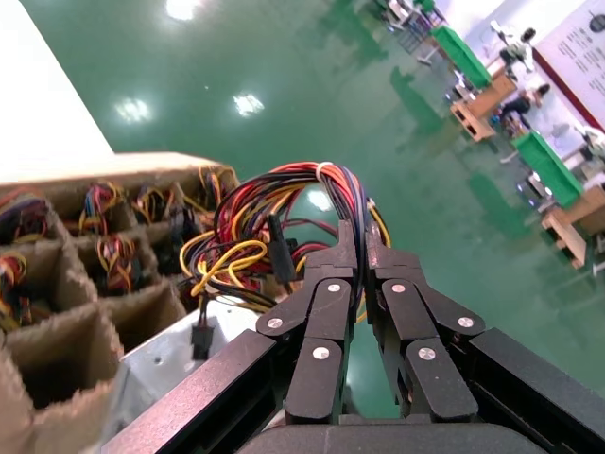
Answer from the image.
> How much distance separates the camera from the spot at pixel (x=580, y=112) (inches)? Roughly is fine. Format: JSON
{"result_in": 232}
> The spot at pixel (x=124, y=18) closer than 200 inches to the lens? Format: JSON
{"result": true}
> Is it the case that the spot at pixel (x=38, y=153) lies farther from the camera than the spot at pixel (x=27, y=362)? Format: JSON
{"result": true}
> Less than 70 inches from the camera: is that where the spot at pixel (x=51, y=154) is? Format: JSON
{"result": true}
